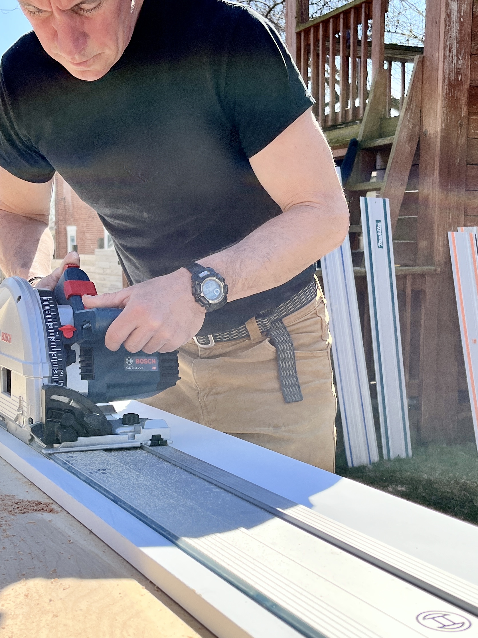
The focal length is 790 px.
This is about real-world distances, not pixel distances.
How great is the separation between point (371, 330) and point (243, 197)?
3.63 meters

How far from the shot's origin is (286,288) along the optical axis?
2.06 metres

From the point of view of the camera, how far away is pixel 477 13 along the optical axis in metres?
5.28

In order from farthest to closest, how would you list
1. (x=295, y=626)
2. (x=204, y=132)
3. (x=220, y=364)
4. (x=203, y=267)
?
(x=220, y=364), (x=204, y=132), (x=203, y=267), (x=295, y=626)

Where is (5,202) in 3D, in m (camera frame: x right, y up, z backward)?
(-0.64, 0.32, -2.20)

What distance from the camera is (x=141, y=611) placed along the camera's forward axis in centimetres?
85

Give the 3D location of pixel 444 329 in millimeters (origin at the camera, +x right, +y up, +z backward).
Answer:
(1418, -72, -5424)

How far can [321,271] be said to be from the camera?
5263mm

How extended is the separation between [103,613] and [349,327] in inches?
175

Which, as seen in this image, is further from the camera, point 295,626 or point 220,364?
point 220,364

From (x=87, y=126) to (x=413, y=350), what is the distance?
405cm

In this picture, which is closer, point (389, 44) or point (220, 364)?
point (220, 364)

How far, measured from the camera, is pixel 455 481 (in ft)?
15.5

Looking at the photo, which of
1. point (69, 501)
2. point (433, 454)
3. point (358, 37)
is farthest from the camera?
point (358, 37)

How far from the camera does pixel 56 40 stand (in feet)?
5.04

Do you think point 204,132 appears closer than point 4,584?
No

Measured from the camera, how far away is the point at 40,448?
1.54 meters

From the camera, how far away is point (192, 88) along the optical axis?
1.78 m

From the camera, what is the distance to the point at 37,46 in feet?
6.47

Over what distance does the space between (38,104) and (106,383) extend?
31.4 inches

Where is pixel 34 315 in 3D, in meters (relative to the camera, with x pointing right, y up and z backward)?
(-0.39, 0.01, -1.53)

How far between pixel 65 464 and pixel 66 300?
33 cm

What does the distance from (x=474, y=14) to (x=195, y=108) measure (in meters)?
4.15
